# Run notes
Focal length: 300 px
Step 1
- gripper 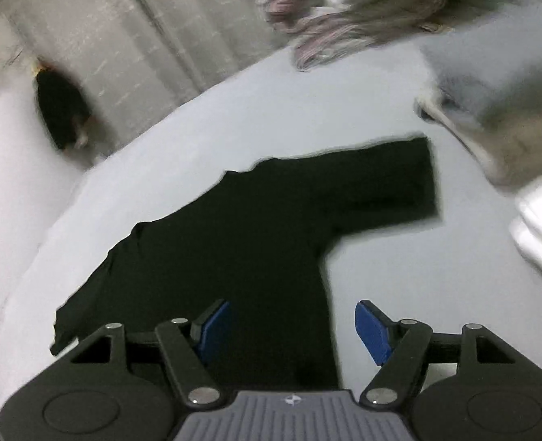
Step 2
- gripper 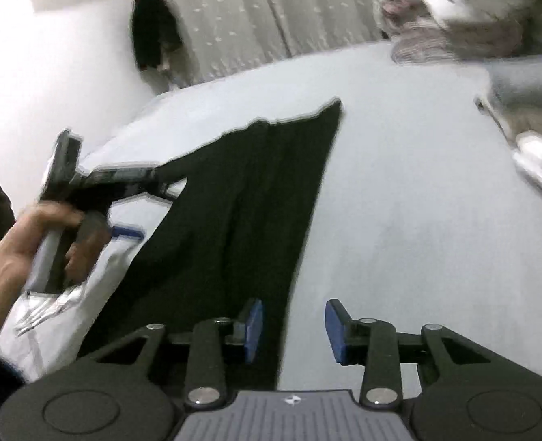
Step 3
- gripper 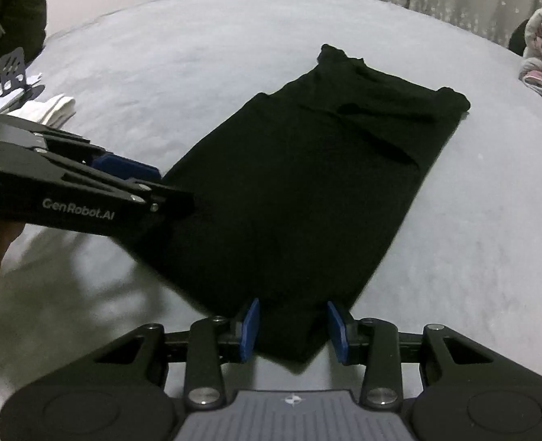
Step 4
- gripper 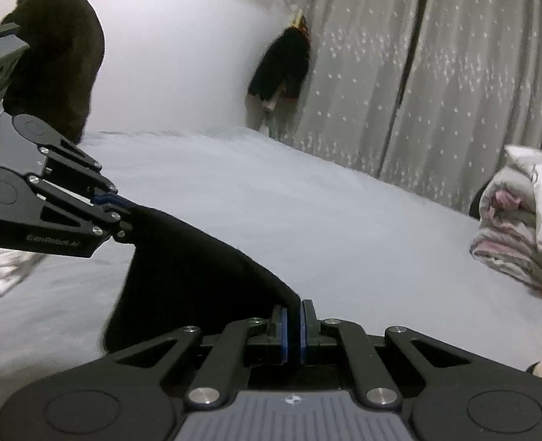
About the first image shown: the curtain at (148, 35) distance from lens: 1910 millimetres.
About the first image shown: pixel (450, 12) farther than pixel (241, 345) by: 288 millimetres.
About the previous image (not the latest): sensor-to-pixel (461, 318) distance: 157 millimetres.
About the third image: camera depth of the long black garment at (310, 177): 215 millimetres.
